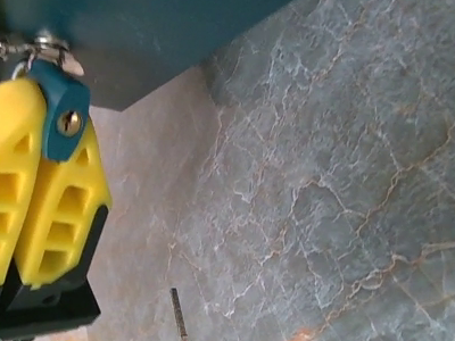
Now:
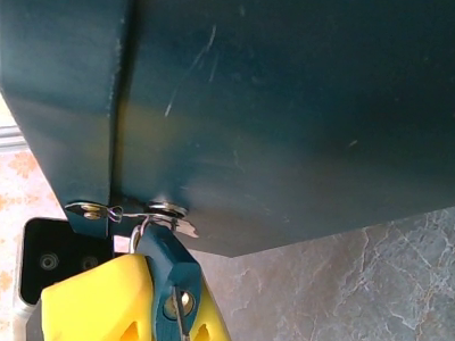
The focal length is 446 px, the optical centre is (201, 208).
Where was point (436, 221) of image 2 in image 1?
[270, 98]
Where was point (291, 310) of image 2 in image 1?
[161, 207]
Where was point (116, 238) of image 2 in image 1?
out of view
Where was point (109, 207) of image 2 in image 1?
moved
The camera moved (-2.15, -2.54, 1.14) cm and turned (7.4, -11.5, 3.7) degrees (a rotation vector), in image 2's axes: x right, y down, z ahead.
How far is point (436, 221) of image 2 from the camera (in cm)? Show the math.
In image 1: (270, 98)
Lens distortion: small
With the camera's turn undone = (270, 98) rotated by (-7.4, 11.5, -3.7) degrees = (357, 146)
Shift in x = 357 - 436 = -79 px
Pixels from centre = 357 - 201 = 156 px
Depth = (focal length * move right - pixels from centre * move ahead) / shift = (446 * (-2.15) - 156 * 1.14) / (-79) = (-958.9 - 177.84) / (-79) = -1136.74 / (-79) = 14.4 cm
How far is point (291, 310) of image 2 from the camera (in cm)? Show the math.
In image 1: (161, 207)
Lens distortion: small
With the camera's turn undone = (161, 207) rotated by (-7.4, 11.5, -3.7) degrees = (253, 265)
Shift in y = 265 - 310 = -45 px
Pixels from centre = 265 - 208 = 57 px
Depth = (focal length * move down - pixels from centre * move ahead) / shift = (446 * (-2.54) - 57 * 1.14) / (-45) = (-1132.84 - 64.98) / (-45) = -1197.82 / (-45) = 26.6 cm
